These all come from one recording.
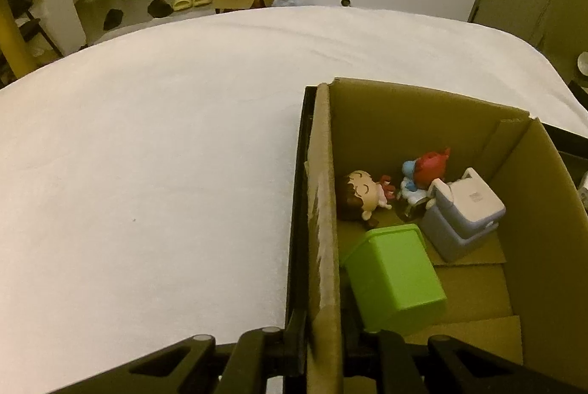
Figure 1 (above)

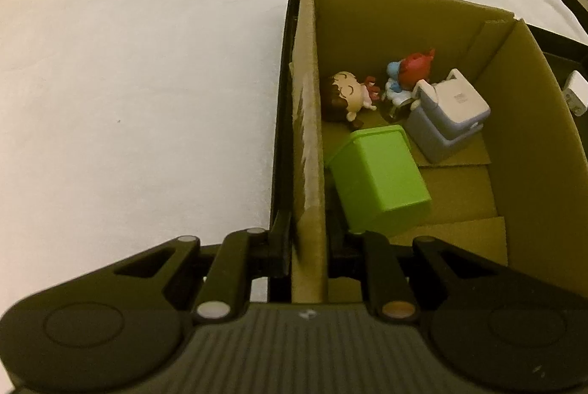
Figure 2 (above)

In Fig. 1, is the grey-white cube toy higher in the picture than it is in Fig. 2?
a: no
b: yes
a
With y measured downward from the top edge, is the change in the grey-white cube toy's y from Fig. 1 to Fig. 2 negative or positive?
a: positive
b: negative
b
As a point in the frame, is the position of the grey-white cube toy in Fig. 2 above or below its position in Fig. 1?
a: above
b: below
a
